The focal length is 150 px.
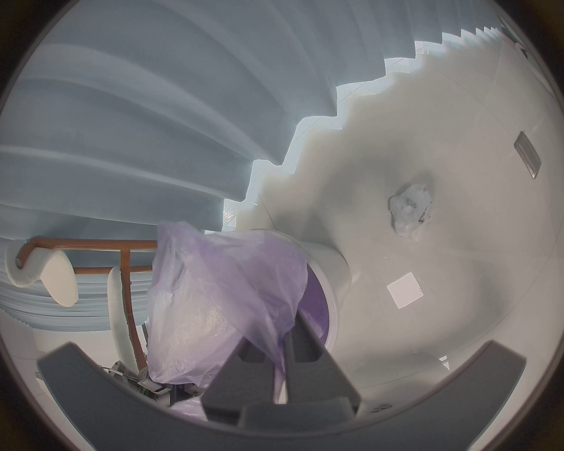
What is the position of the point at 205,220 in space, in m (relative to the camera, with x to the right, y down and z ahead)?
(-0.285, -0.023, 0.543)

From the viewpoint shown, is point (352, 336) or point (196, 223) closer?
point (352, 336)

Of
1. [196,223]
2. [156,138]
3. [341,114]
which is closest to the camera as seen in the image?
[156,138]

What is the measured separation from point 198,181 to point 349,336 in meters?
0.587

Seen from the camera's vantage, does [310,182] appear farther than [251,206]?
No

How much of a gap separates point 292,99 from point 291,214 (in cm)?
33.7

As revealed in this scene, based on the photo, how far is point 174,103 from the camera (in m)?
0.217

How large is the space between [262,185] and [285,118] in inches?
9.50

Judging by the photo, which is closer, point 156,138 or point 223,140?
point 156,138

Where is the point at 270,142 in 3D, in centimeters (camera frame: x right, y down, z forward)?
(-2.8, -23.3, 38.6)

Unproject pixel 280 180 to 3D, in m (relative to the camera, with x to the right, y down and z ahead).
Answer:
(-0.001, -0.155, 0.493)

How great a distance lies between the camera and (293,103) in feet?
1.170

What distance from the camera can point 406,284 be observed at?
270 mm

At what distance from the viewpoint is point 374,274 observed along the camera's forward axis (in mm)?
315

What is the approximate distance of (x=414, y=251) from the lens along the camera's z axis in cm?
26.8

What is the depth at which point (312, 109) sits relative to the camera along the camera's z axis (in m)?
0.374

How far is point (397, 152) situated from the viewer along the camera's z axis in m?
0.295

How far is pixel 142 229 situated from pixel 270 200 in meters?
0.480

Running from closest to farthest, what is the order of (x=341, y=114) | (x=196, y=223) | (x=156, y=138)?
(x=156, y=138) → (x=341, y=114) → (x=196, y=223)

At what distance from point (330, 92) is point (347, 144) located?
148 mm

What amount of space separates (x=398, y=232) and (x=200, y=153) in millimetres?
528

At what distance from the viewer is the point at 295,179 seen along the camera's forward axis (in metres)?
0.460

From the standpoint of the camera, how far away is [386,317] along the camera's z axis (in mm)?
283
